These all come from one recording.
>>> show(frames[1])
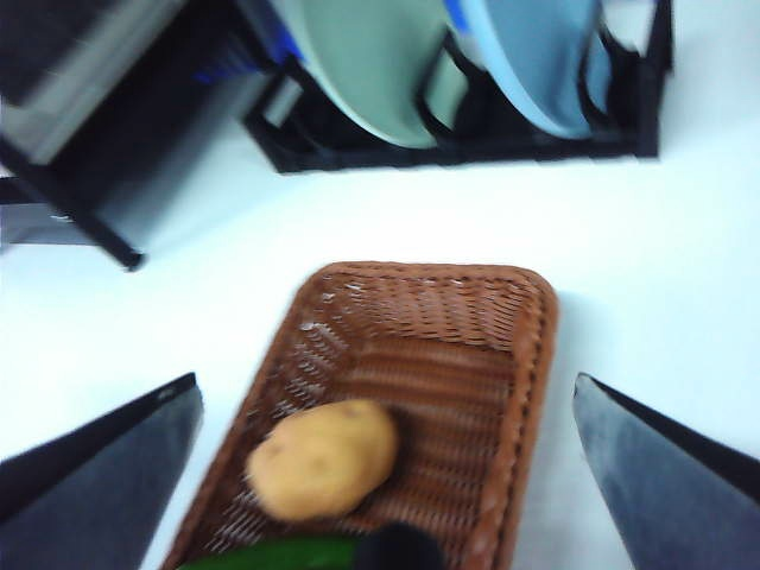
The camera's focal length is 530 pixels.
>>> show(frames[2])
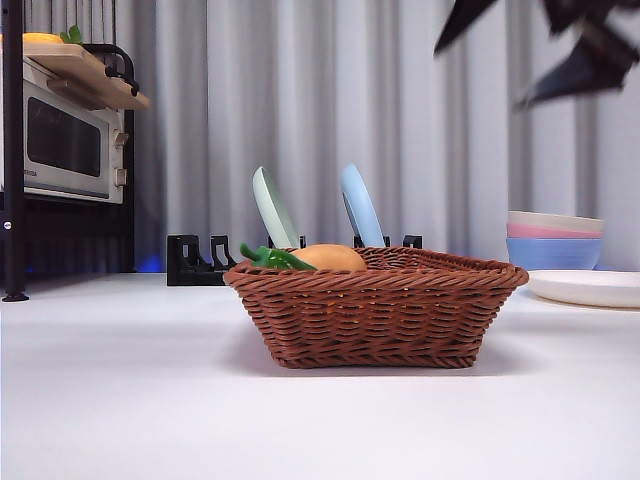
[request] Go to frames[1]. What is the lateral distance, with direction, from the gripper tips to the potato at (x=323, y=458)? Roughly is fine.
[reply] Around 11 mm to the left.
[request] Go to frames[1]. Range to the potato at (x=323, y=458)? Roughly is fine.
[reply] 88 mm.
